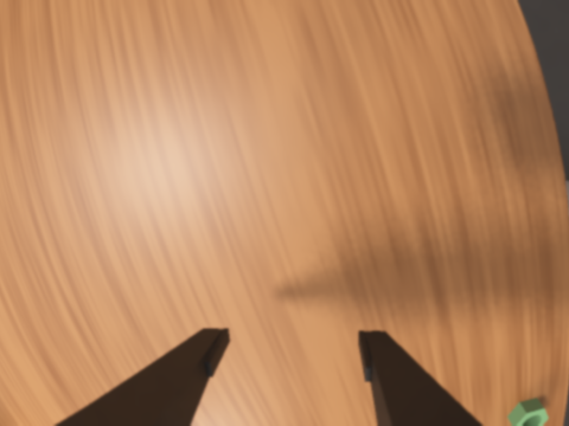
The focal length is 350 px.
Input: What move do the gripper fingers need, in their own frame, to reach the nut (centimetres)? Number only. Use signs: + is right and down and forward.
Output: [+11.4, +6.6, +1.9]
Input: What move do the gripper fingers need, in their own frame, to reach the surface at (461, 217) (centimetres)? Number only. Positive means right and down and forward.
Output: [+6.3, -3.4, +2.7]
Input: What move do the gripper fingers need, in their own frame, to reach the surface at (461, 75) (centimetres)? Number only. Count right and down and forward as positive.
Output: [+6.2, -8.9, +2.5]
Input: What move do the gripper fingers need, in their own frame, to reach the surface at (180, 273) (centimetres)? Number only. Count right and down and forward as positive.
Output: [-5.1, -0.9, +3.3]
